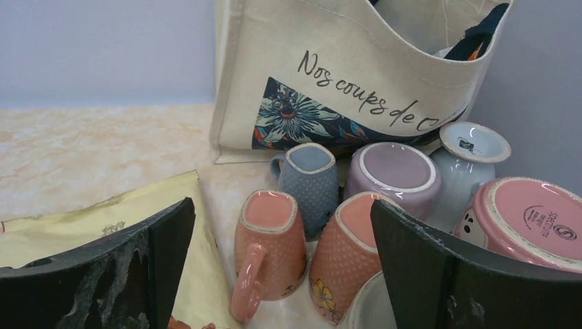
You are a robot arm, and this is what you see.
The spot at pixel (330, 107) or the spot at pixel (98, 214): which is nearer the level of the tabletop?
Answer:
spot at pixel (98, 214)
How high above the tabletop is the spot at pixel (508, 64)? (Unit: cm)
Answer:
12.2
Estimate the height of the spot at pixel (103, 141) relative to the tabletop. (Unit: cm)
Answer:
0.0
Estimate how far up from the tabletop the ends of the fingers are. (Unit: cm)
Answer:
15.6
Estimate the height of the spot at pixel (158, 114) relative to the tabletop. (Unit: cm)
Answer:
0.0
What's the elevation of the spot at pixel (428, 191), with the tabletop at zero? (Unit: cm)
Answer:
8.5
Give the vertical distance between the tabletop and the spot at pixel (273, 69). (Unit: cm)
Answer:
14.5
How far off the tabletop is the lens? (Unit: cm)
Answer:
27.1
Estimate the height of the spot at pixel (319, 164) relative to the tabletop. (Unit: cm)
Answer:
8.5
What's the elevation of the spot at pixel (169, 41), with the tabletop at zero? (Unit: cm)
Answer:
10.0
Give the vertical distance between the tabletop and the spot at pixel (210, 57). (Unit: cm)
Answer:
7.3
